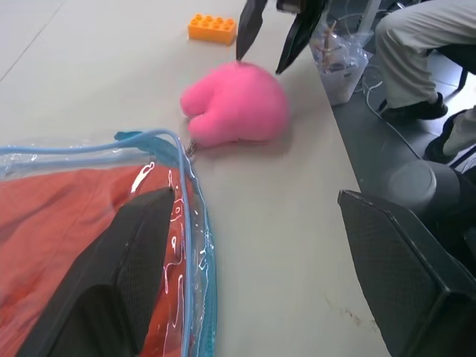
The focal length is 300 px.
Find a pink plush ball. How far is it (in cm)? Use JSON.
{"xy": [239, 103], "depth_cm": 25.2}
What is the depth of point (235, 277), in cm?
20.5
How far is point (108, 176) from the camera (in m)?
0.243
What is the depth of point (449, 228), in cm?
33.9
